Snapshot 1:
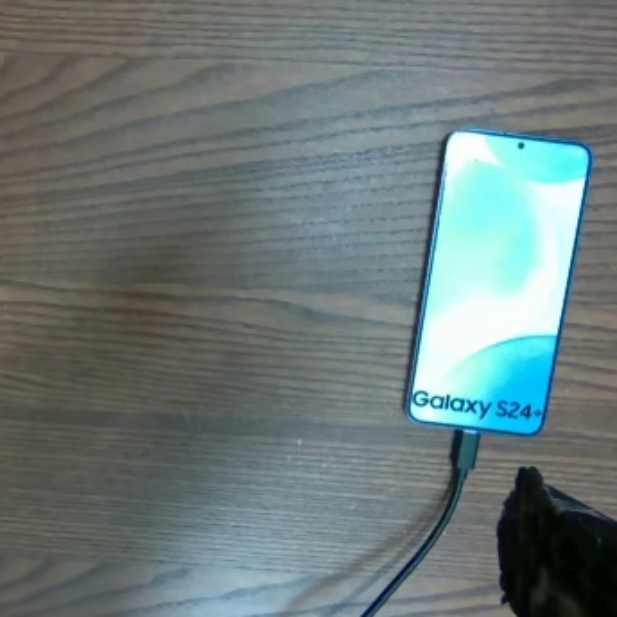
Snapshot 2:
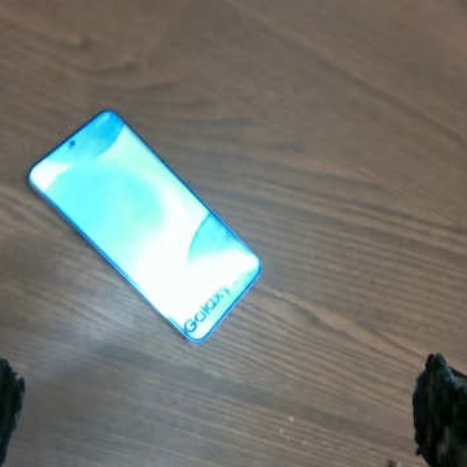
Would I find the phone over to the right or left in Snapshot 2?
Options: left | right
left

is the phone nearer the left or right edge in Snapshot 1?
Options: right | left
right

